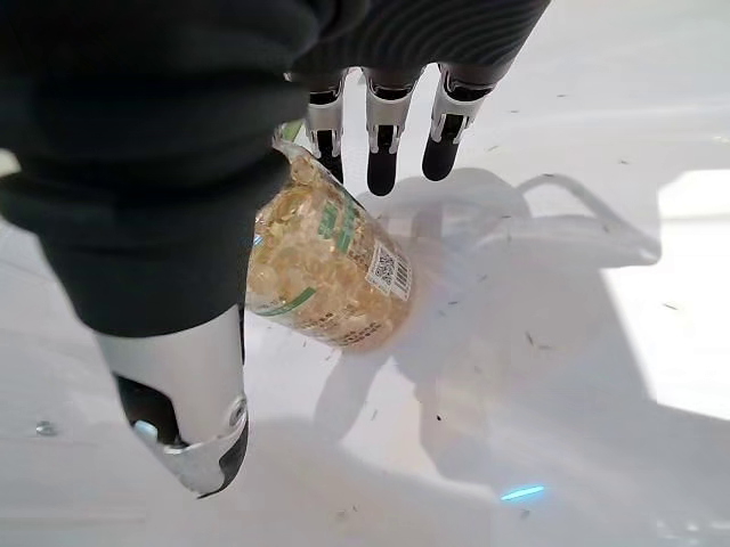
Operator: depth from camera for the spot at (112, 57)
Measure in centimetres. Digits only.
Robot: 4.0
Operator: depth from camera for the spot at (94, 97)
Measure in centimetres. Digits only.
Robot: 4.2
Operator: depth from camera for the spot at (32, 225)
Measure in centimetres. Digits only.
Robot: 5.1
